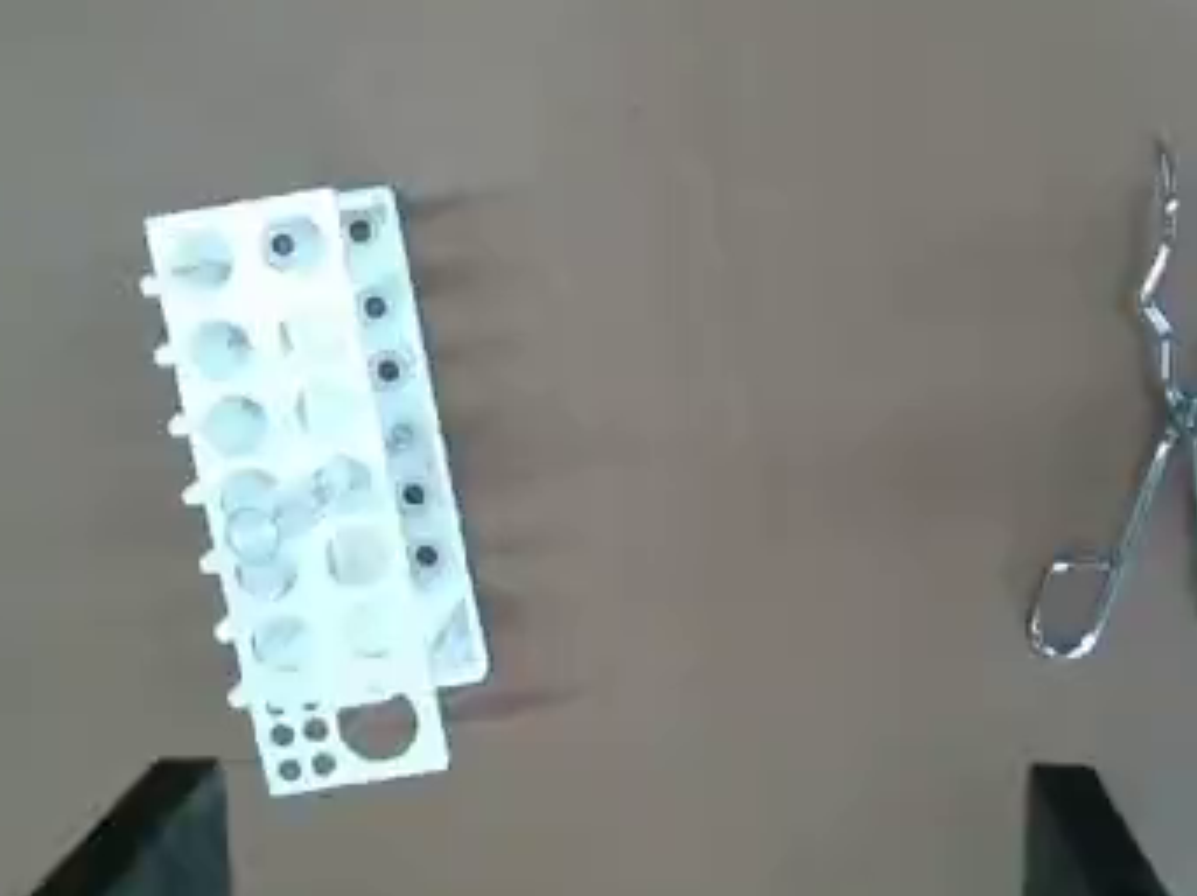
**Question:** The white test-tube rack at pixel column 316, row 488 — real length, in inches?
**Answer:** 8.7 in.

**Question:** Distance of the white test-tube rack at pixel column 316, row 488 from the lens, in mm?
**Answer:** 497 mm.

